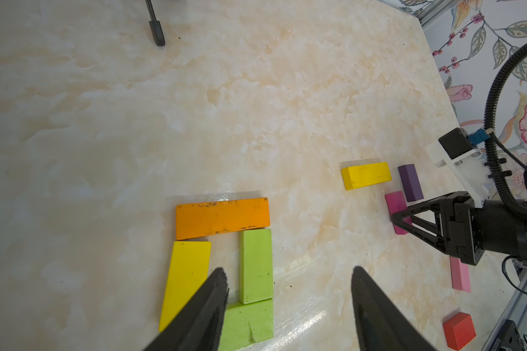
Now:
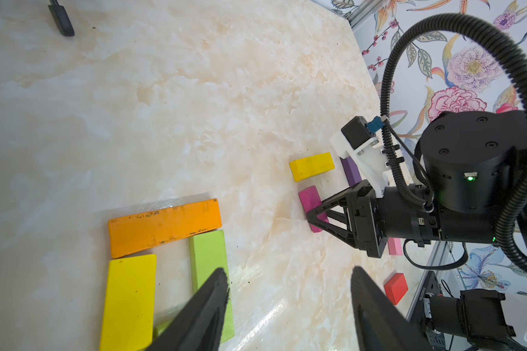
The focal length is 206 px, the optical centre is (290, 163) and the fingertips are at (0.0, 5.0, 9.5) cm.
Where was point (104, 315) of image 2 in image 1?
[166, 289]
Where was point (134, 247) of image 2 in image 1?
[194, 232]
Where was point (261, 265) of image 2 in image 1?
[304, 271]
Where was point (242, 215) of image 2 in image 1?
[290, 217]
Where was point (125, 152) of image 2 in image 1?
[193, 147]
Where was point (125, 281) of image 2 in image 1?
[184, 262]
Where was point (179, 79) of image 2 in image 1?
[243, 82]
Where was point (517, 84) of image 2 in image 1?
out of view
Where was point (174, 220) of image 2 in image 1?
[228, 213]
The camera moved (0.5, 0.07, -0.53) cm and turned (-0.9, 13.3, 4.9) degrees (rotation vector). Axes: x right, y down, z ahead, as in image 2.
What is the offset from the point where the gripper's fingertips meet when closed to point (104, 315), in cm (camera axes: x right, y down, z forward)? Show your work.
Same point in image 1: (166, 289)
Lens distortion: small
Corrected for the turn = (166, 289) rotated by (0.9, -13.3, -4.9) degrees = (105, 322)
Disparity in y = 322 - 315 = 7 px, too small to triangulate
Depth by eye ≈ 14.2 cm
Right of the camera ≈ -12.9 cm
Down from the camera ≈ 9.9 cm
From the fingertips = (right, down, depth) - fingertips = (-12.9, 9.9, 14.2) - (0.0, 5.0, 9.5) = (-12.9, 4.9, 4.7) cm
Would the fingertips close on that exact spot? no
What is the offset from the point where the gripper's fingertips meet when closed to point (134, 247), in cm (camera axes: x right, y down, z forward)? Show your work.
Same point in image 1: (194, 232)
Lens distortion: small
Corrected for the turn = (194, 232) rotated by (0.9, -13.3, -4.9) degrees = (136, 250)
Disparity in y = 250 - 247 = 3 px, too small to triangulate
Depth by eye ≈ 16.2 cm
Right of the camera ≈ -12.3 cm
Down from the camera ≈ 6.2 cm
From the fingertips = (right, down, depth) - fingertips = (-12.3, 6.2, 16.2) - (0.0, 5.0, 9.5) = (-12.3, 1.2, 6.7) cm
Would the fingertips close on that exact spot? no
